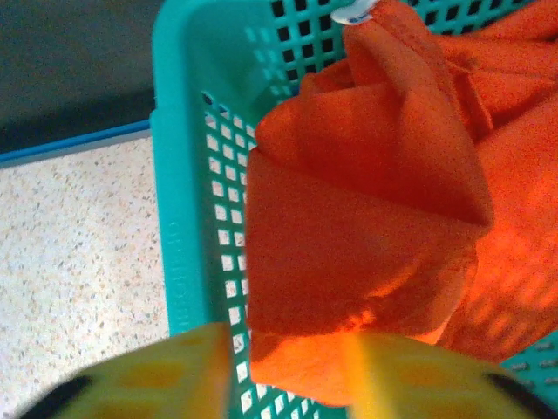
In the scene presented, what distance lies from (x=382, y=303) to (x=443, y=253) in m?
0.023

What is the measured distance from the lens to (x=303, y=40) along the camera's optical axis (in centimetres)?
16.9

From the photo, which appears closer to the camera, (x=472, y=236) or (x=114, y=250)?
(x=472, y=236)

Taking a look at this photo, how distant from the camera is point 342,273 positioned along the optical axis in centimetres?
10.0

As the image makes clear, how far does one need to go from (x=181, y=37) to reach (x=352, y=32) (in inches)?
2.86

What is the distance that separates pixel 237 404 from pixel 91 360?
0.166 metres

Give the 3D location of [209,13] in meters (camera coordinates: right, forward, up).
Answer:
(-0.030, 0.144, 0.085)

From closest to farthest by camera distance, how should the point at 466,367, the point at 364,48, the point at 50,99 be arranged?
1. the point at 466,367
2. the point at 364,48
3. the point at 50,99

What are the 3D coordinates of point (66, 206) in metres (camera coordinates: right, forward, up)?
(-0.163, 0.258, 0.005)

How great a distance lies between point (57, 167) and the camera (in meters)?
0.266

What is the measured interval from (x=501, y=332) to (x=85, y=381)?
0.178m

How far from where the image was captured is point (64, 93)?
9.00 inches

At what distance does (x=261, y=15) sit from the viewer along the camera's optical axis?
0.502 feet

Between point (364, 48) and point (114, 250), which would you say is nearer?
point (364, 48)

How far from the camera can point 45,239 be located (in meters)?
0.255

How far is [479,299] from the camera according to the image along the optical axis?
16.1 centimetres

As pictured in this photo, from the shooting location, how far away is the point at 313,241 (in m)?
0.108
